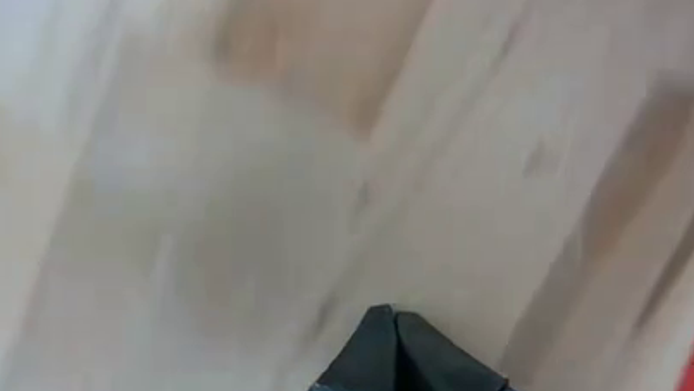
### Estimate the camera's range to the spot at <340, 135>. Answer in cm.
About 9.6 cm from the camera.

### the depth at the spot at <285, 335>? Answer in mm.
Close to 105 mm.

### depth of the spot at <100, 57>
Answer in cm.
8.9 cm, roughly.

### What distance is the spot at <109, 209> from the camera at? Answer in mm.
Around 95 mm.

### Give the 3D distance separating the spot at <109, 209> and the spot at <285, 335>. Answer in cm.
About 3.9 cm.

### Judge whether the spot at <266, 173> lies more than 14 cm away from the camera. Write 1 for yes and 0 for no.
0

